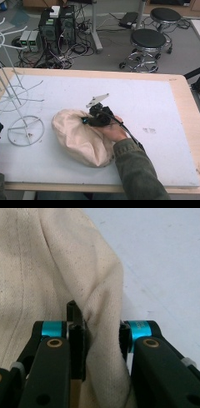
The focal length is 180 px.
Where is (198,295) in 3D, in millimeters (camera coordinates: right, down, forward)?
(82, -11, 167)

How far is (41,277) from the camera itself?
13.9 centimetres

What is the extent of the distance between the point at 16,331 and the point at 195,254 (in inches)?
7.02

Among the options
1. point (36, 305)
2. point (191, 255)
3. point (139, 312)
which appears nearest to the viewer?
point (36, 305)

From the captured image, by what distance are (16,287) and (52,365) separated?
0.096m

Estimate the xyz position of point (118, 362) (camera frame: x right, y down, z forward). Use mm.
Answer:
(8, 23, 79)

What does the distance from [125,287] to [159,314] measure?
0.035m

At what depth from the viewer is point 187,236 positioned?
20.1cm

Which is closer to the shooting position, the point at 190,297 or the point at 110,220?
the point at 190,297

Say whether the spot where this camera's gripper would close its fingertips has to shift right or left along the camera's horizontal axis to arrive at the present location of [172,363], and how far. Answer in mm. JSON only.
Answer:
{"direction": "right", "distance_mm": 32}

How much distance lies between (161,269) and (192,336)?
0.066 metres

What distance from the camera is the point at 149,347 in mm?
74

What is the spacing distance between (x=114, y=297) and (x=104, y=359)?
3.0 cm

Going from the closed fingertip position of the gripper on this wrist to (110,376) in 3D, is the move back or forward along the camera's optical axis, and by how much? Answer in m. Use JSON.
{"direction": "back", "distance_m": 0.035}

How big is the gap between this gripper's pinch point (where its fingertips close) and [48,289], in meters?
0.045

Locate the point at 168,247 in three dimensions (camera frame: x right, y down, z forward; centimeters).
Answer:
(6.7, -6.0, 19.2)

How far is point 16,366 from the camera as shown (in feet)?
0.207

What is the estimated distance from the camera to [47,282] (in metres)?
0.138

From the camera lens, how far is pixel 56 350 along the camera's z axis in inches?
2.65

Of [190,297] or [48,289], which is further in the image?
[190,297]

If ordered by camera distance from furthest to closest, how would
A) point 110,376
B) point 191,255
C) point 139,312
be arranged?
point 191,255 > point 139,312 > point 110,376

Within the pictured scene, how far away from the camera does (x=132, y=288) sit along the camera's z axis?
0.164 meters

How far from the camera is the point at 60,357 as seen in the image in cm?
6.3

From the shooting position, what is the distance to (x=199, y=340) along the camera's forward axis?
5.78 inches

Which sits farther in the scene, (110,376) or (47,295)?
(47,295)

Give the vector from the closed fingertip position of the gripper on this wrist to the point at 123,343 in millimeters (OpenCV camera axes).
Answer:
(20, 11, -22)

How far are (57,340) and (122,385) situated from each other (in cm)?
3.3
